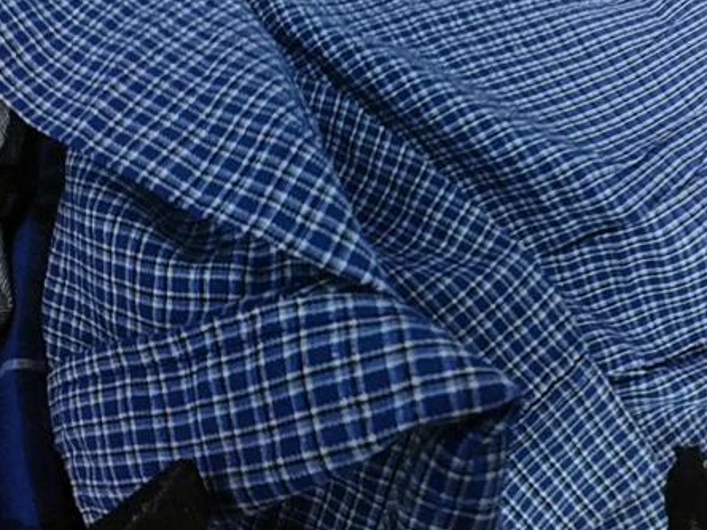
the cloth at <491, 166> left/right of gripper = right
fingertip plane to the cloth at <491, 166> (inches) = 4.3
